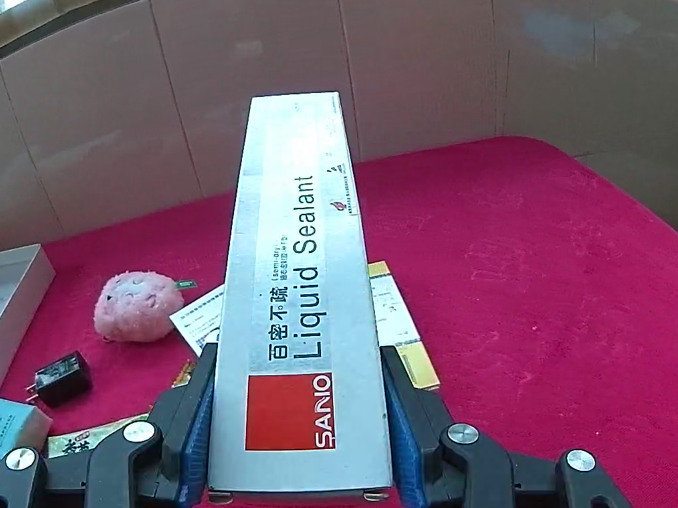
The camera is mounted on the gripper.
How wide is the long silver Liquid Sealant box, for grasping purposes (cm)? Round it.
around 4 cm
